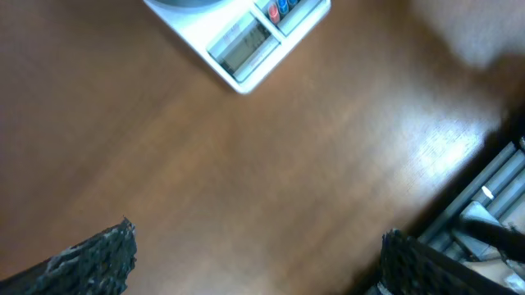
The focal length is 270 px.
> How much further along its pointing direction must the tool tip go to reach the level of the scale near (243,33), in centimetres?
~24.9 centimetres.
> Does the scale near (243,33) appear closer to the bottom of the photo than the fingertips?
No.
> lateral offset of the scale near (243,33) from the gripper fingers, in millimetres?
22 millimetres to the left.
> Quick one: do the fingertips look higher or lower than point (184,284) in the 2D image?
Higher.
